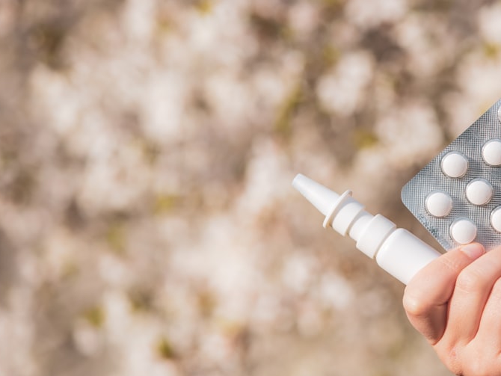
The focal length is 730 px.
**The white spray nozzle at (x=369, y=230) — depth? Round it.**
14 inches

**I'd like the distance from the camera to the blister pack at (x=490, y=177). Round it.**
15 inches

